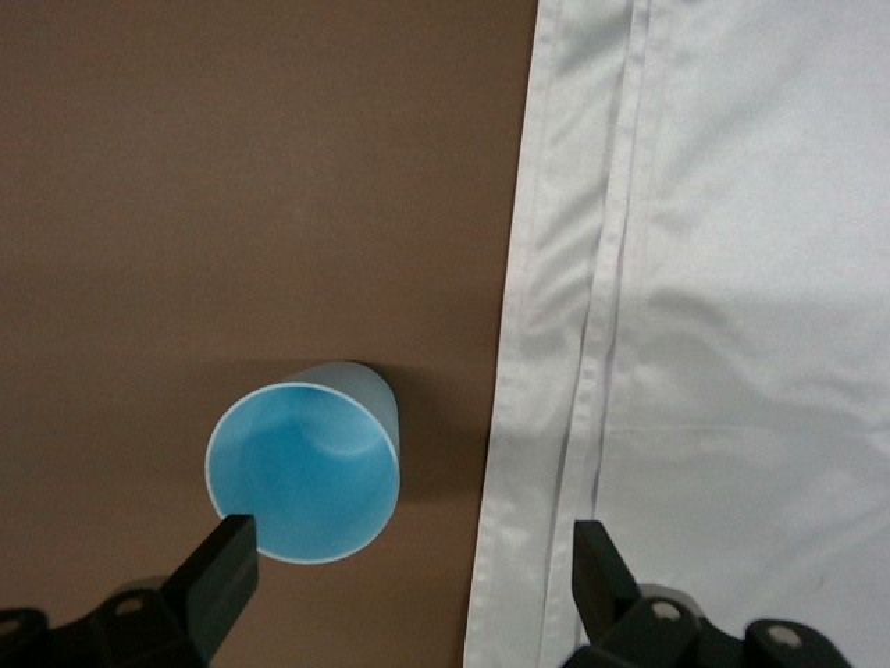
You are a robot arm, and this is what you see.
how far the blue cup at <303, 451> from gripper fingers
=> 13.8 cm away.
